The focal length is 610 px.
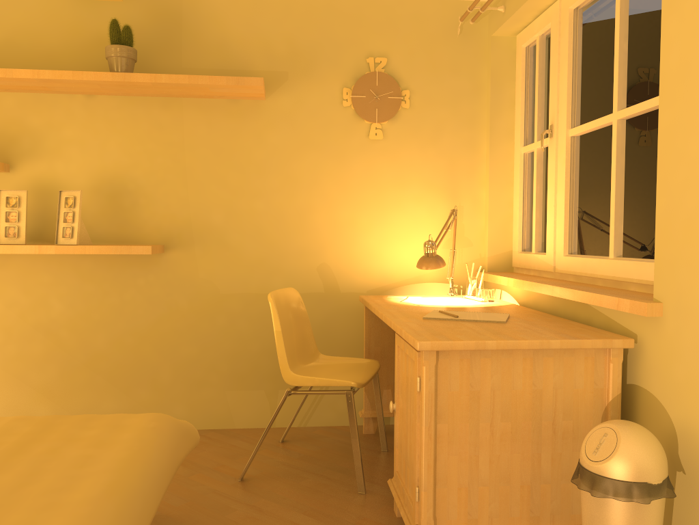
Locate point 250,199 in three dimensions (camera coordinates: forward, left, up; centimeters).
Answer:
(318, 52, 33)

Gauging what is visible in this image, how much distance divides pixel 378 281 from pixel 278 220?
0.63 meters

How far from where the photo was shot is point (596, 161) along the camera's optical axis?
2434 millimetres

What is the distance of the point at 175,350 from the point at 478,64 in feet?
7.31

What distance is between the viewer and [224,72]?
3.14m

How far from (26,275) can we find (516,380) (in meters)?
2.50

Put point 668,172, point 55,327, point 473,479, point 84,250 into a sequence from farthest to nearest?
point 55,327 → point 84,250 → point 473,479 → point 668,172

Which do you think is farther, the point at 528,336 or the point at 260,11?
the point at 260,11

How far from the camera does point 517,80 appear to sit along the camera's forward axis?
320cm

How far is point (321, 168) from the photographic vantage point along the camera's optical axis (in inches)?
127

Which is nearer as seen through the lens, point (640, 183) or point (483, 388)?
point (483, 388)

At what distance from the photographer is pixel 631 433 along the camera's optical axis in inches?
61.7

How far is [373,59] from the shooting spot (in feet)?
10.5

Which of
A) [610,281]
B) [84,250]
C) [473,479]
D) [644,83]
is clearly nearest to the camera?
[473,479]

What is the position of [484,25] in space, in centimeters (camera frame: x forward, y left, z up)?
(328, -73, 128)

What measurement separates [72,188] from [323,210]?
1.29 meters

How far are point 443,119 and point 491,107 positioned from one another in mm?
264

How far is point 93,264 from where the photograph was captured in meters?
3.11

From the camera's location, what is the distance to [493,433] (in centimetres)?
186

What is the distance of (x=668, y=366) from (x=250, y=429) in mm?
2147

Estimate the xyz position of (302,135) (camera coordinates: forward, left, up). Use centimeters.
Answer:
(320, 25, 67)

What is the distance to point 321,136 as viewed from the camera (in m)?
3.21

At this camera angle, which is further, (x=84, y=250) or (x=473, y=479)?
(x=84, y=250)
